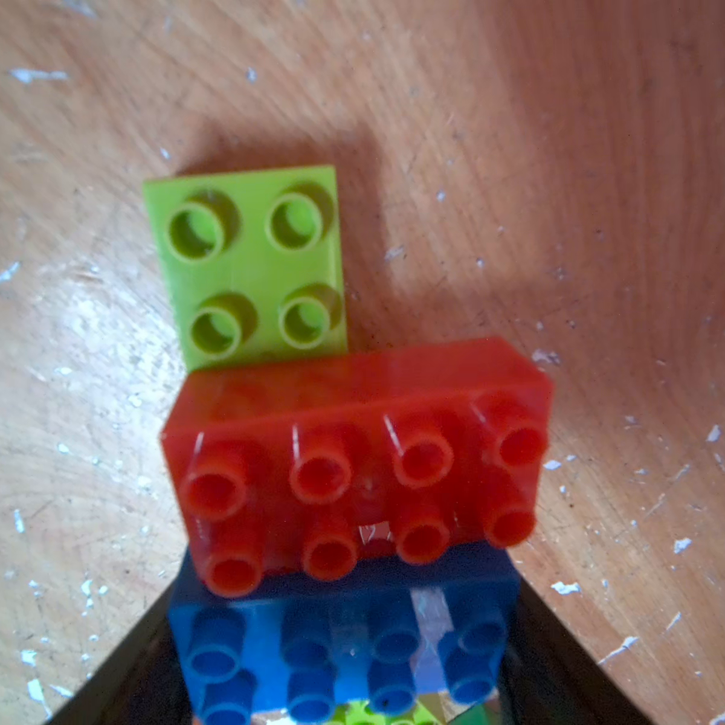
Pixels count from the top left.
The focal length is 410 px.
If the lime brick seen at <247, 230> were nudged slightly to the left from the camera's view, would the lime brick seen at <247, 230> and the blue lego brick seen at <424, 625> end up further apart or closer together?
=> Further apart.
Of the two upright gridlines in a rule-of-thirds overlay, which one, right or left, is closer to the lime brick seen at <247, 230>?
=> Left.
